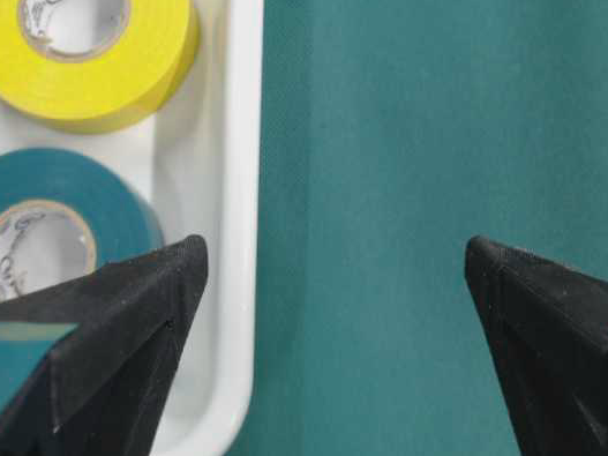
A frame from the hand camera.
If you stretched a string from point (58, 203) straight to point (387, 336), how long would it be? Roughly is fine.
Answer:
11 cm.
What depth would a depth sensor at the camera report for point (565, 430)? Roughly is fine.
Answer:
13 cm.
What's the straight distance from point (455, 118) over to point (554, 375)? Roughly is fine.
Answer:
14 cm.
